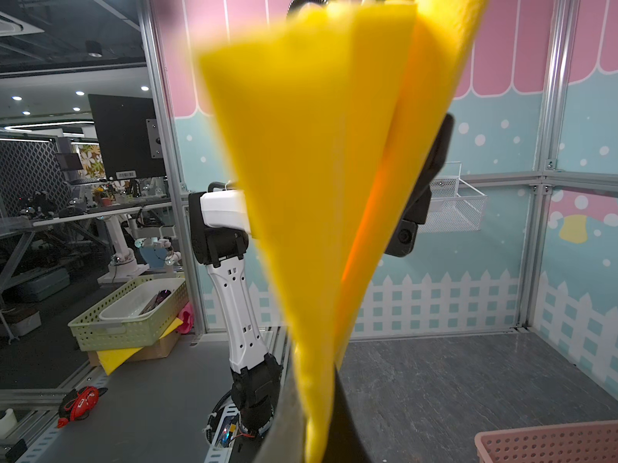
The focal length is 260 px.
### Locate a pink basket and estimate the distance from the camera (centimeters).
(576, 440), 41.9 centimeters

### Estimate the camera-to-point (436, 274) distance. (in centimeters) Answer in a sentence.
Measured from the camera, point (436, 274) is 79.7 centimeters away.

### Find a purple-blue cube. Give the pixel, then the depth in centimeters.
The camera can't see the purple-blue cube from here.

